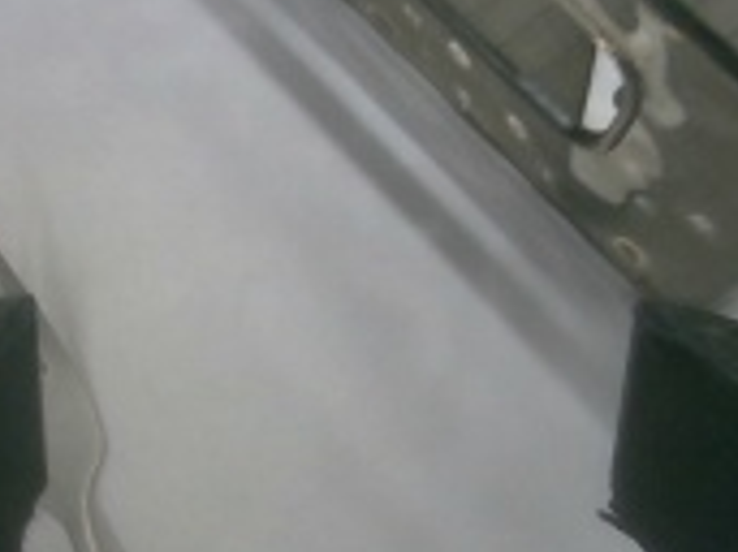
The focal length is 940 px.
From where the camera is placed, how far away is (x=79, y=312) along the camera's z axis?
0.193 metres

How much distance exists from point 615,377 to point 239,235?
0.267 ft

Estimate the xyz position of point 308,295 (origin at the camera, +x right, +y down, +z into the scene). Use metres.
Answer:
(-0.013, 0.004, 0.196)

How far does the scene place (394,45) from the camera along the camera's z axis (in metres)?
0.209

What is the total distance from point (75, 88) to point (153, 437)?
83mm

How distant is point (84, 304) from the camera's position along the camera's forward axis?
0.636ft

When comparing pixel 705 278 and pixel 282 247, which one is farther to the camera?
pixel 282 247

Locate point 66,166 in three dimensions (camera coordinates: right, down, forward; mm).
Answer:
(-67, -25, 203)

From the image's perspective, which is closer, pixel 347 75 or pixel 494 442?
pixel 494 442

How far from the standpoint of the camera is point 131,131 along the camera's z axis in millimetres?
206

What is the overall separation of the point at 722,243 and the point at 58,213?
0.430ft

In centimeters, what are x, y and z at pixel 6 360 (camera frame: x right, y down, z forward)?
(-3.4, 0.8, 8.5)

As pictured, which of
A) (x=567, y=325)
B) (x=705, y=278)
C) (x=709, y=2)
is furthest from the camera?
(x=709, y=2)

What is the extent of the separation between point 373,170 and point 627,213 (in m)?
0.055

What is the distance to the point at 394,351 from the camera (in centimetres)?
19.3

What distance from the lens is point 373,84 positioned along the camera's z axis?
0.691 ft

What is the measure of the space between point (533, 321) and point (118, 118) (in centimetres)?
10.0

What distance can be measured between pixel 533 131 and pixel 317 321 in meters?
0.056

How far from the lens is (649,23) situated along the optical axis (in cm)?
13.3

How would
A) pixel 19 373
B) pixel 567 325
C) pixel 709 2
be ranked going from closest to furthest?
pixel 19 373 → pixel 567 325 → pixel 709 2

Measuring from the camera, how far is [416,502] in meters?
0.185

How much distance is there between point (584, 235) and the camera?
198 mm

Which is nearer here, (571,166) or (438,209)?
(571,166)
